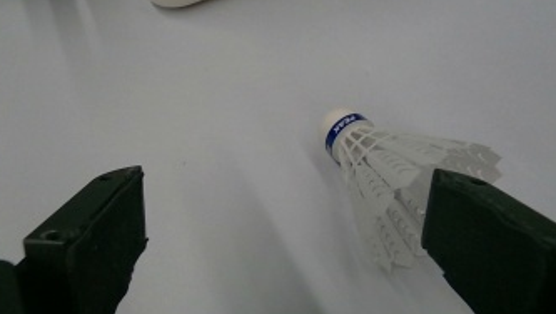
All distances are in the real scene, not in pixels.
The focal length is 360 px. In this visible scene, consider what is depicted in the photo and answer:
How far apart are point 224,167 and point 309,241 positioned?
0.06m

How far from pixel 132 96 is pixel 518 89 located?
0.23 meters

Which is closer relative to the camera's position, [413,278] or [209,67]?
[413,278]

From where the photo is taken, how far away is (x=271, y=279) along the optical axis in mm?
166

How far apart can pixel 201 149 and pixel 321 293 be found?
3.98 inches

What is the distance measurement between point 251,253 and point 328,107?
0.321ft

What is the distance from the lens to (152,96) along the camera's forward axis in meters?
0.23

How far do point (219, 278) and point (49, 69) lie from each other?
0.20m

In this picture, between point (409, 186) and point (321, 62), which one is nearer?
point (409, 186)

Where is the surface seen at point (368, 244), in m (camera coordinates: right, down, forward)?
(0.041, 0.040, 0.170)

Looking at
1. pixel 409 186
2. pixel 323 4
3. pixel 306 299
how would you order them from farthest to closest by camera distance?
pixel 323 4 → pixel 306 299 → pixel 409 186

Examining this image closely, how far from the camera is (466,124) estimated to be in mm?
209

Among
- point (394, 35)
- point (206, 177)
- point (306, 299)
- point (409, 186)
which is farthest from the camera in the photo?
point (394, 35)

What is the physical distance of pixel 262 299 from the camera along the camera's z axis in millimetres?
161

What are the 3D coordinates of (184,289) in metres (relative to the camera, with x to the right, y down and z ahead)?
(-0.044, 0.062, 0.165)

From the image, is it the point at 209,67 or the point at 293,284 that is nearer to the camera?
the point at 293,284

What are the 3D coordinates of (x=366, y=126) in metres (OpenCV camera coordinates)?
(0.043, -0.015, 0.180)

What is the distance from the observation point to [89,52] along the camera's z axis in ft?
0.85

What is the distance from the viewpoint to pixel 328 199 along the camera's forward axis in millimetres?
187

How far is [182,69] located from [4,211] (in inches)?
5.42

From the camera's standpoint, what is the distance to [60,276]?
6.1 centimetres

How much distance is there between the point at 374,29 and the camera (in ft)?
0.84

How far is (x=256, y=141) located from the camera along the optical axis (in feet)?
0.68
